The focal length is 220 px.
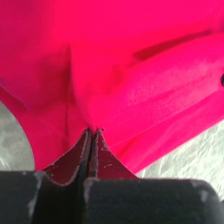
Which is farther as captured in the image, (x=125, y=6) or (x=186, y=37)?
(x=186, y=37)

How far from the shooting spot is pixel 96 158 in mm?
94

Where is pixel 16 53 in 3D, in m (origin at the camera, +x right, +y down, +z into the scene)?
(-0.070, -0.043, 0.154)

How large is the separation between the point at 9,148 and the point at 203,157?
297 millimetres

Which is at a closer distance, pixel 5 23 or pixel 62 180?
pixel 62 180

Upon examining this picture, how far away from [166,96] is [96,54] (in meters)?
0.078

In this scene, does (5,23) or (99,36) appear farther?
(99,36)

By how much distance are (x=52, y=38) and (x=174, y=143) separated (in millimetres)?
198

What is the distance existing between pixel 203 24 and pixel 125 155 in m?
0.168

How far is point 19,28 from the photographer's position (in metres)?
0.149

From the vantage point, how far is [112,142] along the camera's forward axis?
0.211 meters

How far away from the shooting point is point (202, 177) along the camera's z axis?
1.250 ft

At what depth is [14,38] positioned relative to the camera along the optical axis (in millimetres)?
150

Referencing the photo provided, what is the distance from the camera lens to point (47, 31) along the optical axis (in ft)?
0.524

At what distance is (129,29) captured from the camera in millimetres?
196

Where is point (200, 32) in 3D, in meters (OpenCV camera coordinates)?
(0.097, -0.087, 0.239)

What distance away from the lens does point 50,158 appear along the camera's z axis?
202mm
